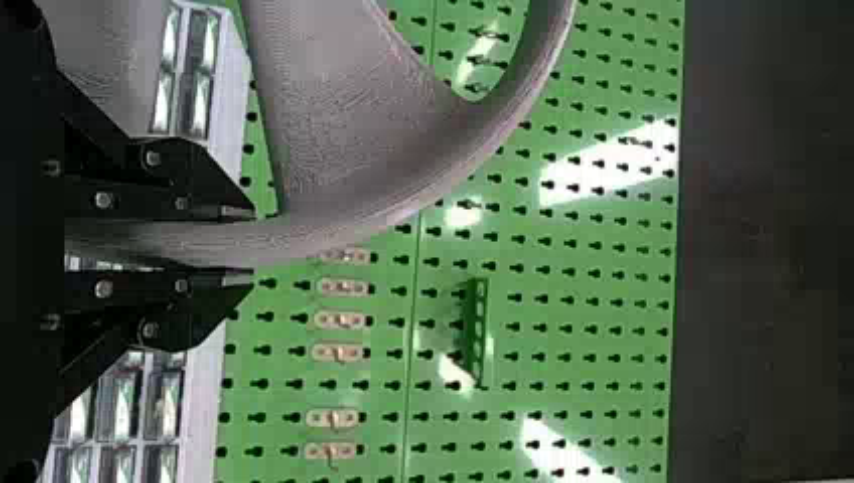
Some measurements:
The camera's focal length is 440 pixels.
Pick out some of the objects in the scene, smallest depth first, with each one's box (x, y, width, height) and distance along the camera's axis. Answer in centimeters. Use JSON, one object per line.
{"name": "white light fixture", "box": [68, 388, 25, 55], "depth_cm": 45.1}
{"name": "white light fixture", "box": [113, 374, 24, 69], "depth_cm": 45.9}
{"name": "white light fixture", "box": [145, 372, 38, 69], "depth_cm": 47.2}
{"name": "white light fixture", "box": [151, 70, 24, 65], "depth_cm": 48.9}
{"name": "white light fixture", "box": [161, 6, 20, 66], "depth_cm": 49.1}
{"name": "white light fixture", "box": [183, 72, 31, 67], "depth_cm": 49.2}
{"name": "white light fixture", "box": [199, 12, 21, 60], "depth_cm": 50.5}
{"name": "green perforated pegboard", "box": [218, 0, 467, 483], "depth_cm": 74.6}

